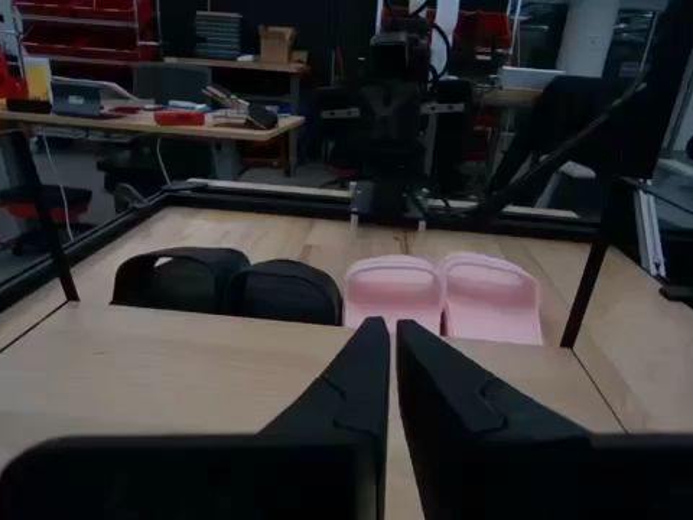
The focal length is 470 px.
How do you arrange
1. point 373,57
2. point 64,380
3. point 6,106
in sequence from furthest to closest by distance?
point 6,106
point 373,57
point 64,380

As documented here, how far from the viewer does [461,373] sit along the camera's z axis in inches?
3.01

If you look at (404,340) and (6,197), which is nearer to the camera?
(404,340)

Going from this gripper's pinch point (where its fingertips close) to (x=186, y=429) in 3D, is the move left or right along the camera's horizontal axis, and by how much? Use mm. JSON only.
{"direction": "left", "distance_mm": 101}

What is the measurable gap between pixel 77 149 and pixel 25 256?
133.2 cm

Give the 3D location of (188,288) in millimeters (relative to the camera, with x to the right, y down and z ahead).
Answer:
(-139, 25, 410)

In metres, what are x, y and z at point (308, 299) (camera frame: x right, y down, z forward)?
(-0.033, 0.034, 0.404)

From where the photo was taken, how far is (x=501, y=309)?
18.69 inches

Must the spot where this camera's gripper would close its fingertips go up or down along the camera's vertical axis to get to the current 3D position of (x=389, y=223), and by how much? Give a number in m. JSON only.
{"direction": "up", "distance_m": 0.079}

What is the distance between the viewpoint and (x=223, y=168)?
8.604ft

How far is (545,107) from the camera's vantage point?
205.8 cm

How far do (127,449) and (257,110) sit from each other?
2.35 metres

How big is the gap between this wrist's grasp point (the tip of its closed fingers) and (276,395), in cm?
20.4

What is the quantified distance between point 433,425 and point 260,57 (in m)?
4.27

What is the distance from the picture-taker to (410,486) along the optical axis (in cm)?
23.5

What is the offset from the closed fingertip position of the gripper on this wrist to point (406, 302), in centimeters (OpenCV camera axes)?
(4.8, 2.1, 34.8)

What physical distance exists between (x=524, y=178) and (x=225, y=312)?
554 millimetres

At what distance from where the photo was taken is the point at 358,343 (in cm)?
9.0

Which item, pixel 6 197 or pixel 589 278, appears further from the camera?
pixel 6 197

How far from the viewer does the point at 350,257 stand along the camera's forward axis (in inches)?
24.52

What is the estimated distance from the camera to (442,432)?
0.07 meters

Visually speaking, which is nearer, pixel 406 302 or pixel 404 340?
pixel 404 340

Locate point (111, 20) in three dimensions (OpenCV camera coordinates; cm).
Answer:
(-199.4, -203.0, 397.1)

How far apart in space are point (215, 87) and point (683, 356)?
2.39 meters

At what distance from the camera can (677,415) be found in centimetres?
36.6

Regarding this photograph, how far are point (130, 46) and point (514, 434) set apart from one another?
475.3 cm

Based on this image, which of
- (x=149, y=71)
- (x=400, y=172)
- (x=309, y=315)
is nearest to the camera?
(x=309, y=315)
